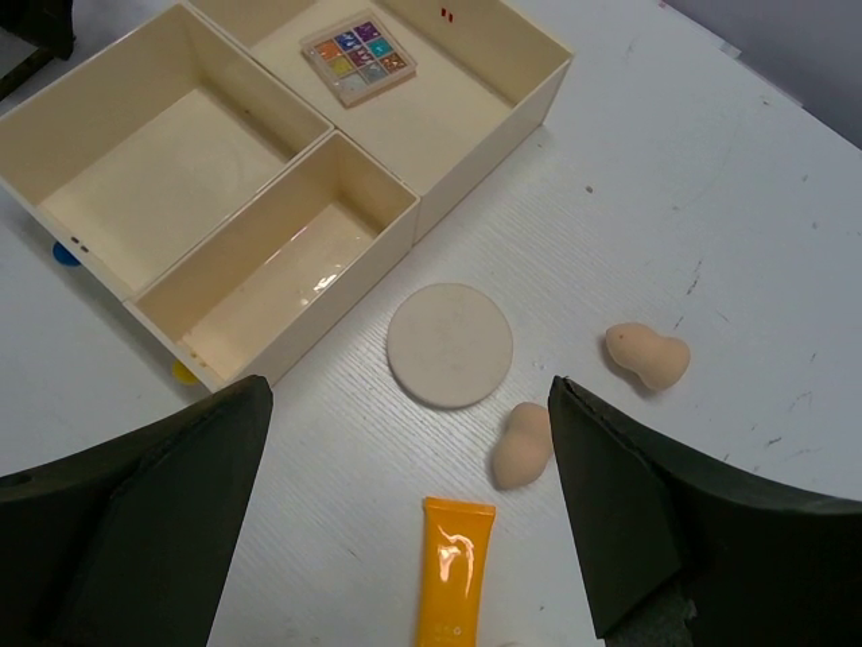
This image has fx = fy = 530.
How far forward is the orange tube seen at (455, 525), measured from the fingertips along where the gripper points?
=> About 3.4 centimeters.
How far does the labelled palette lie from the point of view of this shot?
=> Roughly 43.5 centimeters from the viewpoint.
How far do I shift left or right to line up with the labelled palette?
=> My estimate is 6.0 centimeters to the left.
how much do we shift the wrist sideways to center the fingers on the orange tube
=> That's 2.2 centimeters to the right.
